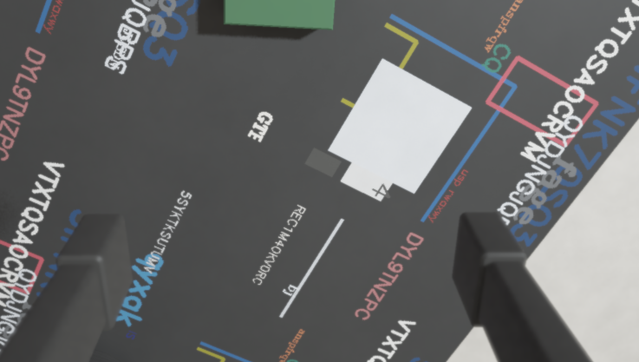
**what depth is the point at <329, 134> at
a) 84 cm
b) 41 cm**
b

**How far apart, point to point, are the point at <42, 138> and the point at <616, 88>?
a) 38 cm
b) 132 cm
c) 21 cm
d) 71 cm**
a

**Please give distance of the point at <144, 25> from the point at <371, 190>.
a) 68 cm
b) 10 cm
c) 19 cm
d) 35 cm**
c

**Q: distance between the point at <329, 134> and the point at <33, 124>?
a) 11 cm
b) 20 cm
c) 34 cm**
b

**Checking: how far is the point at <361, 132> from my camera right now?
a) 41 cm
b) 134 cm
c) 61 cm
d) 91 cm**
a

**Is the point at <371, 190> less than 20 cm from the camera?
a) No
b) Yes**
a

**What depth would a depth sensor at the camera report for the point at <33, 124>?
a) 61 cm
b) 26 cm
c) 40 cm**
c

